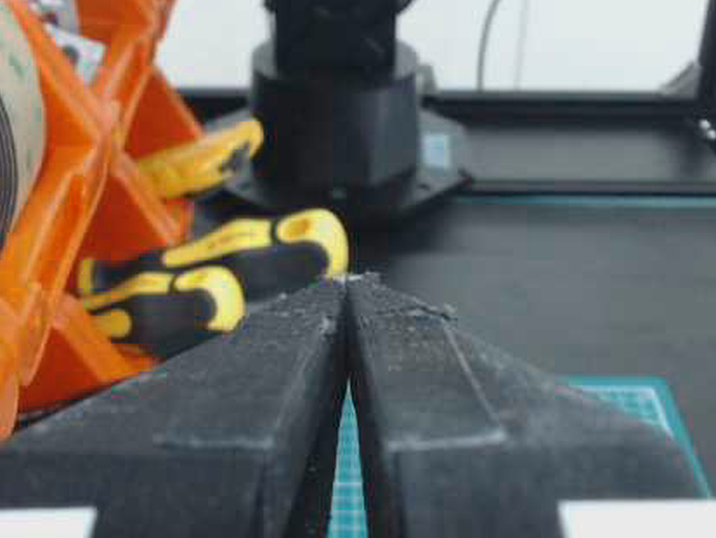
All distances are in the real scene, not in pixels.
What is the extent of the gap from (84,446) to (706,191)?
0.754m

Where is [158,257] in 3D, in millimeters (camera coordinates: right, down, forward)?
(-90, -5, 497)

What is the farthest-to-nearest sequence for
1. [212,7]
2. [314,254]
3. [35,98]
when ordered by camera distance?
[212,7] → [314,254] → [35,98]

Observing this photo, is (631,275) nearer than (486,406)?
No

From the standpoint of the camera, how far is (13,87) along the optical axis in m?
0.343

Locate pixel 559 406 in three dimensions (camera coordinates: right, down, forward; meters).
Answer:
(0.012, 0.009, 0.068)

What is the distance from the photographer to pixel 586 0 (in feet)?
5.536

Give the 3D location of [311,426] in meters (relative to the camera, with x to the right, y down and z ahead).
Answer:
(-0.004, 0.012, 0.084)

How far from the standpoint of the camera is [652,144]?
2.805 ft

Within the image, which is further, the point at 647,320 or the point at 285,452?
the point at 647,320

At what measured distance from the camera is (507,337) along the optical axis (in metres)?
0.623

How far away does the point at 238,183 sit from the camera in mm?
730

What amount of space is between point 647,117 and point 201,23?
93.9cm

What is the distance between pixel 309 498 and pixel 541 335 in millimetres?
553

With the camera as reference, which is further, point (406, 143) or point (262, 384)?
point (406, 143)

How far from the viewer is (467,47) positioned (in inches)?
67.26

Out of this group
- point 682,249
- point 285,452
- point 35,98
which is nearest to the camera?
point 285,452

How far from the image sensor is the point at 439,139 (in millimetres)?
801

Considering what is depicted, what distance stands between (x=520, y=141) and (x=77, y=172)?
0.513 metres

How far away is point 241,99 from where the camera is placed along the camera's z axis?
2.880 feet

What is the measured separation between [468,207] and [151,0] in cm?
29.9

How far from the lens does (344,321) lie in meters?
0.111
